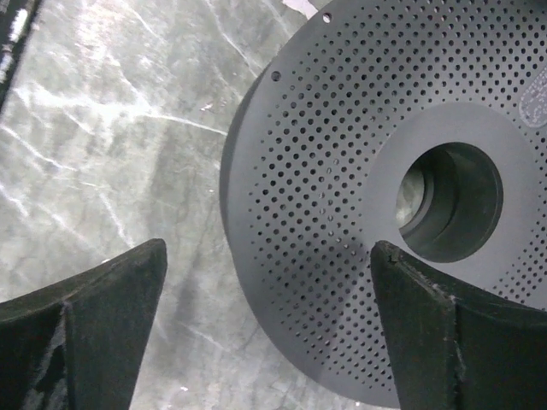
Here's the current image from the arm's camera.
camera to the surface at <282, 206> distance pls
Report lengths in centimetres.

14.9 centimetres.

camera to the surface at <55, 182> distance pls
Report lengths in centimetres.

19.1 centimetres.

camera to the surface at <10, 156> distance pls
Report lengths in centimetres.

18.5 centimetres.

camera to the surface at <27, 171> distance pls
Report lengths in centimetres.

18.7 centimetres.

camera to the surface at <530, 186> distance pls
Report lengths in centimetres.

16.9 centimetres.

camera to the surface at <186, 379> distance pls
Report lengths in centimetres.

22.1 centimetres.

